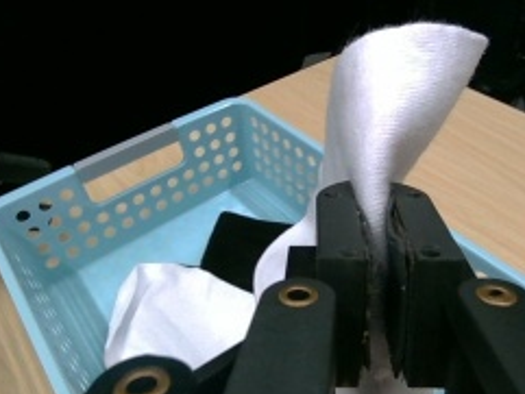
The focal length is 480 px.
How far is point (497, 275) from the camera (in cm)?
25.9
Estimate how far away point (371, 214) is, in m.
0.103
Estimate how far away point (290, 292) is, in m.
0.071
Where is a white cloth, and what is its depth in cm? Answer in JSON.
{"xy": [406, 66], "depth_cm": 10.0}
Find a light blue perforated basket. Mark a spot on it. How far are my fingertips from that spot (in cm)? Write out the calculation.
Where the fingertips would meet: at (363, 218), depth: about 11.2 cm
Light blue perforated basket: at (68, 240), depth: about 35.0 cm
Forward = object depth - fingertip depth = 35.0 - 11.2 = 23.8 cm
Right of the fingertips: about -20.0 cm
Down from the fingertips: about 3.0 cm
Total distance = sqrt(forward^2 + right^2 + down^2) = sqrt(23.8^2 + (-20.0)^2 + 3.0^2) = 31.2 cm
